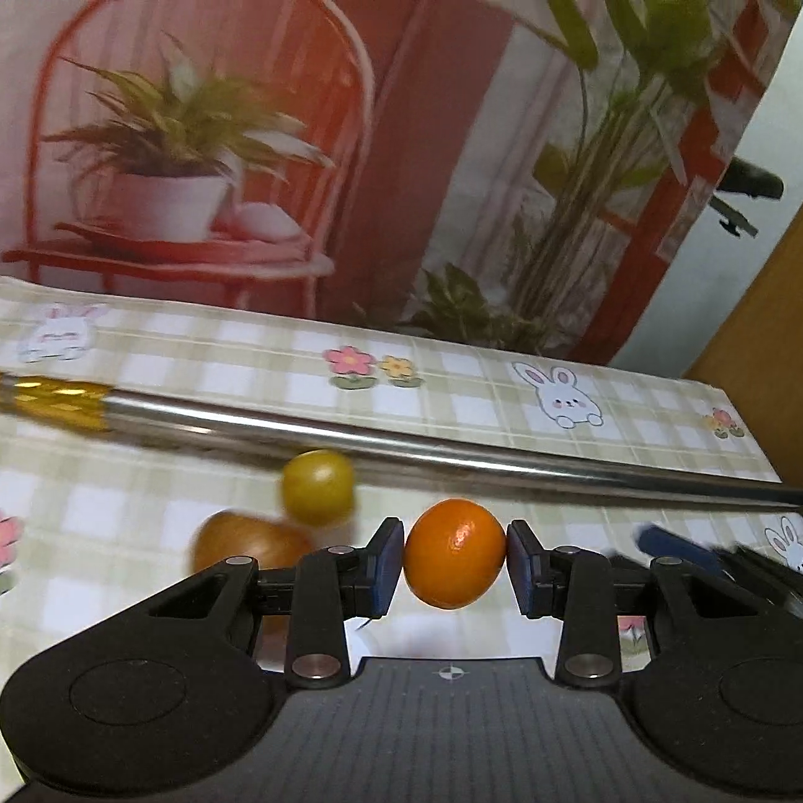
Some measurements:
Q1. How wide is the orange at [456, 547], so I know how far to open the claw? Tell me briefly.
A1. The orange at [456, 547] is roughly 3 cm across.

Q2. Estimate depth: the orange at [456, 547]. Tell me briefly.
A2. From the viewpoint of this photo, the orange at [456, 547] is 13 cm away.

